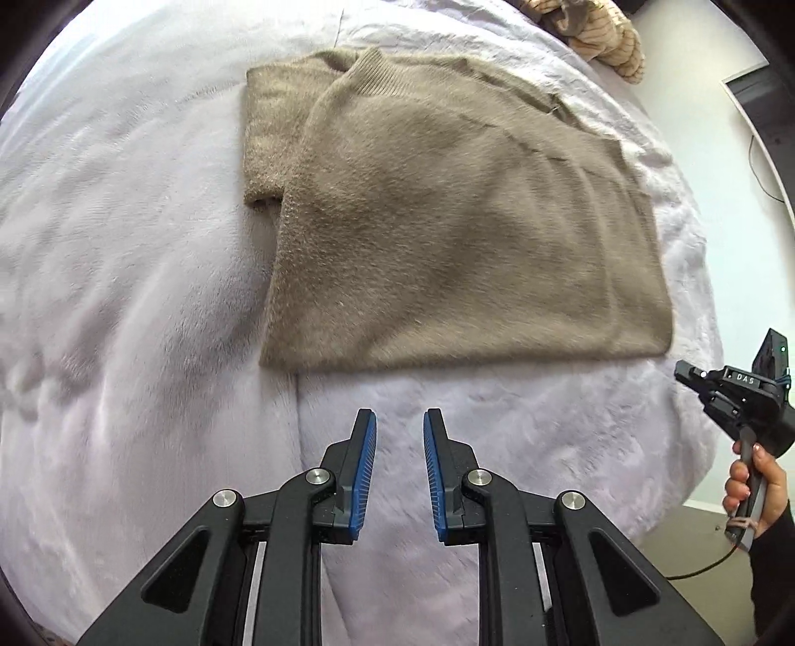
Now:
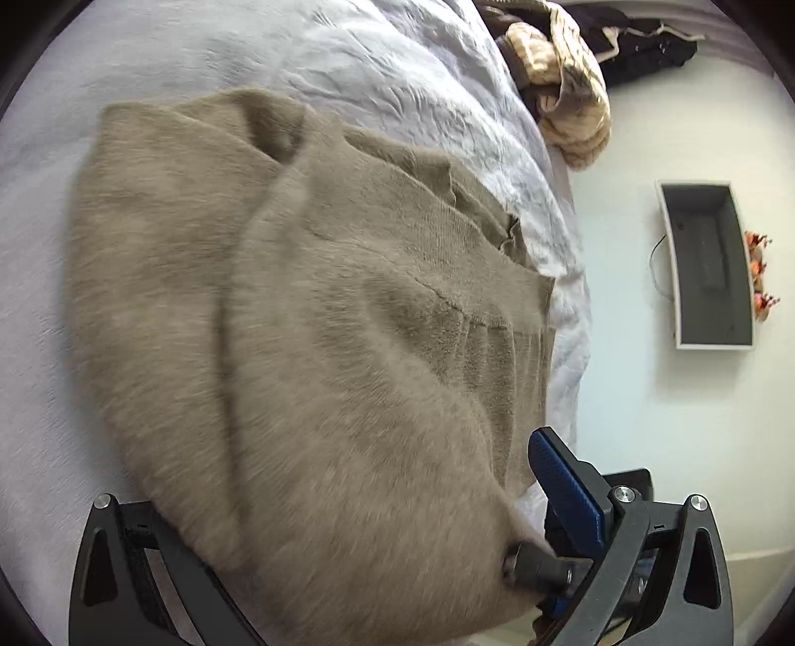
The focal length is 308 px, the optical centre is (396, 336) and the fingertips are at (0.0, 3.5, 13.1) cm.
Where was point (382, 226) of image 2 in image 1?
[415, 88]
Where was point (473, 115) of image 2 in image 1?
[483, 37]
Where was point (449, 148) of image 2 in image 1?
[471, 57]
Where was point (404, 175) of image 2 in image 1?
[432, 67]
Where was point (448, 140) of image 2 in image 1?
[468, 53]
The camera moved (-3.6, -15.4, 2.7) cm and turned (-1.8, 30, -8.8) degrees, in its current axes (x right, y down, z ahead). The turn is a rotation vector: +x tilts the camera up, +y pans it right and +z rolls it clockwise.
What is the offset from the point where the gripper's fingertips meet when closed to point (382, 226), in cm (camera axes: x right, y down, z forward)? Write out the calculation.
Match in image 1: (415, 88)
Lens distortion: too large to triangulate
Estimated depth ≈ 15.2 cm
Right of the camera ≈ -0.7 cm
Down from the camera ≈ -5.7 cm
From the fingertips = (right, down, depth) - fingertips = (-0.7, -5.7, 15.2) - (0.0, 3.5, 13.1) = (-0.7, -9.2, 2.1) cm
Between the fingers? no
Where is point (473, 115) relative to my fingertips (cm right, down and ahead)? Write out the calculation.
Match in image 1: (483, 37)
Lens distortion: too large to triangulate
Estimated depth ≈ 22.2 cm
Right of the camera ≈ 7.1 cm
Down from the camera ≈ -20.2 cm
From the fingertips = (right, down, depth) - fingertips = (7.1, -20.2, 22.2) - (0.0, 3.5, 13.1) = (7.1, -23.7, 9.1) cm
Between the fingers? no
